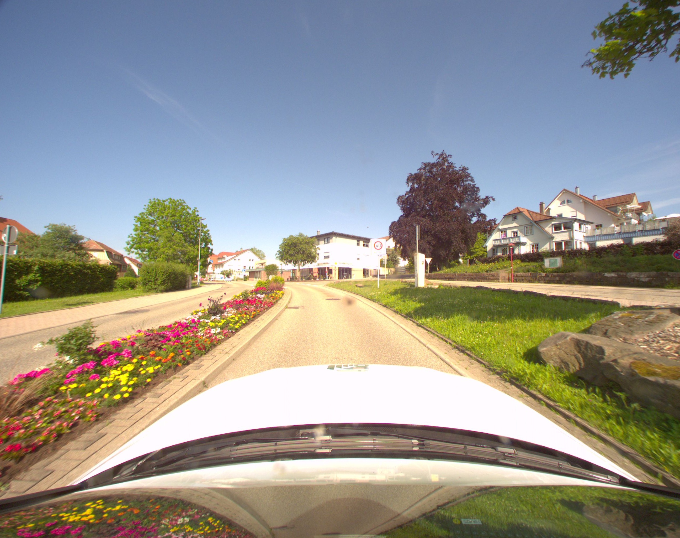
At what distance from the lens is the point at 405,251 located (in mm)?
34681

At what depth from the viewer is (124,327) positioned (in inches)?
291

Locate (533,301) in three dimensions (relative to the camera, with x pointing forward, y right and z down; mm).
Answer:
(6148, 4554, 807)

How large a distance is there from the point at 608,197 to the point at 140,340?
225 ft

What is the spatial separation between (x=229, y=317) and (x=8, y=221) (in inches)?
3580

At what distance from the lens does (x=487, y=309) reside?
6.52 metres

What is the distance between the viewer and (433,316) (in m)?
6.67

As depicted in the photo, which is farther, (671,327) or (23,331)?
(23,331)

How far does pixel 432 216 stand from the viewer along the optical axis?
36648 millimetres

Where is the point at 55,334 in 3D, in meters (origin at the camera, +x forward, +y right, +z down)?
(6.80, -7.73, 1.75)

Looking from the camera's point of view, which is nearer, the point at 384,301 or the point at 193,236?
the point at 384,301

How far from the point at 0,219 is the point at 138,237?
6022 cm

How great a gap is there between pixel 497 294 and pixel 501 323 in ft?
10.5

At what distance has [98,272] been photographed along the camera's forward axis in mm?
17929

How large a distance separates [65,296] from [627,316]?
24.1 m

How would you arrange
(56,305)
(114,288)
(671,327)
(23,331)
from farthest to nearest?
(114,288) > (56,305) > (23,331) > (671,327)

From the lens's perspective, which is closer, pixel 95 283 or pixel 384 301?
pixel 384 301

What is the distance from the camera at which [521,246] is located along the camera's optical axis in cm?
3844

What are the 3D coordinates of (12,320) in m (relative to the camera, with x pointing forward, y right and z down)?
(8.15, -10.64, 1.67)

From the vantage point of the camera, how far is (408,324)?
682 centimetres

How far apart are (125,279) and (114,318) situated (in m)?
28.8

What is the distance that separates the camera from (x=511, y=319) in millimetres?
5369

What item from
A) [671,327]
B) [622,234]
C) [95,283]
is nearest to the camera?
[671,327]
